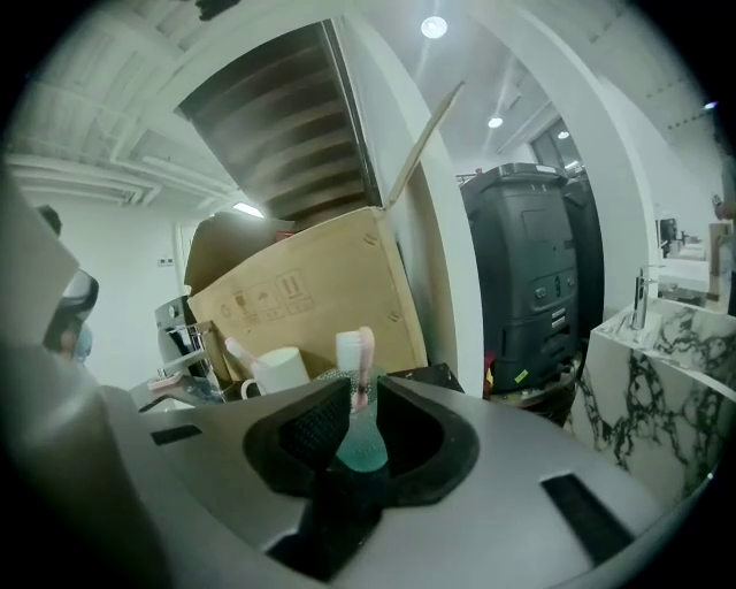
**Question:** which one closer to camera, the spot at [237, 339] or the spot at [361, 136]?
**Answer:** Pretty sure it's the spot at [237, 339].

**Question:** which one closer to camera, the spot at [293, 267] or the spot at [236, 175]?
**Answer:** Pretty sure it's the spot at [293, 267].

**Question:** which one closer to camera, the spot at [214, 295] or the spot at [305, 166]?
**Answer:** Pretty sure it's the spot at [214, 295].

